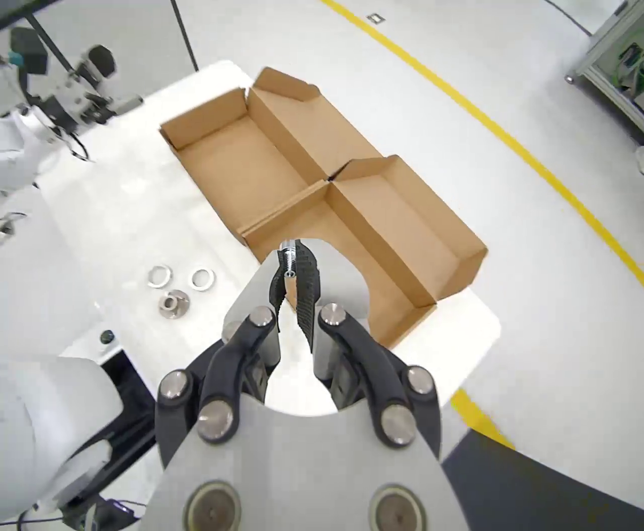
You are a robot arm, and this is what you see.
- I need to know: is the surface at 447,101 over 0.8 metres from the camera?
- Yes.
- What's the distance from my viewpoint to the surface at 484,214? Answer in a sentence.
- From the lens, the surface at 484,214 is about 1.44 metres away.
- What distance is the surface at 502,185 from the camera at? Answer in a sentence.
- Looking through the camera, the surface at 502,185 is about 1.51 metres away.
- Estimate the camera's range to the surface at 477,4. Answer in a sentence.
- The z-distance from the camera to the surface at 477,4 is 2.10 metres.
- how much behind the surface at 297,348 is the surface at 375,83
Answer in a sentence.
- The range offset of the surface at 375,83 beyond the surface at 297,348 is 1.25 metres.
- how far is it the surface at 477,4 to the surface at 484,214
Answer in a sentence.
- The distance separating the surface at 477,4 and the surface at 484,214 is roughly 2.41 metres.
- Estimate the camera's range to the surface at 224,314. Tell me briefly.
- The scene depth at the surface at 224,314 is 0.47 metres.
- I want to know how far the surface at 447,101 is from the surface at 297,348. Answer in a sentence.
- From the surface at 447,101 to the surface at 297,348 it is 2.08 metres.
